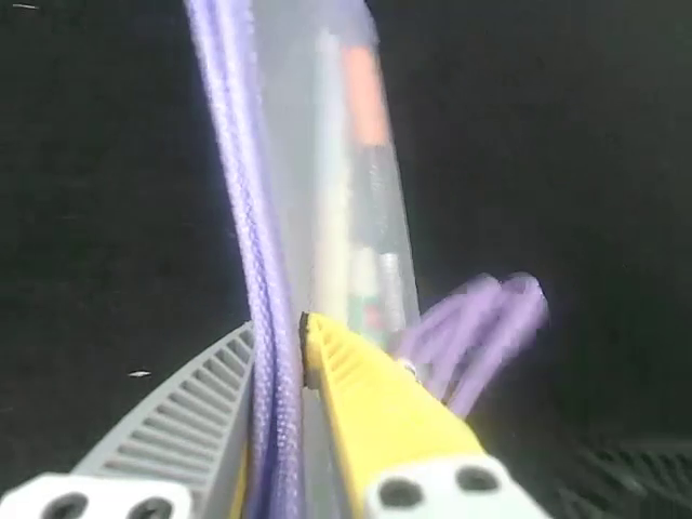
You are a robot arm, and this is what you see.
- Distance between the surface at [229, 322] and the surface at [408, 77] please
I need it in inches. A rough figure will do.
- 6 in.
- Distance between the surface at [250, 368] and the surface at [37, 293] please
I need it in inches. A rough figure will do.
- 4 in.
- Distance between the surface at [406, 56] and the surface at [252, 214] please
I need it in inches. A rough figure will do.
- 6 in.
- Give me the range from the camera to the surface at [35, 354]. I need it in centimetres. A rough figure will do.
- 18 cm.
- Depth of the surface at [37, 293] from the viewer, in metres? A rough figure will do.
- 0.18 m.
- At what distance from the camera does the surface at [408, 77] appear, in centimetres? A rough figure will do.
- 24 cm.
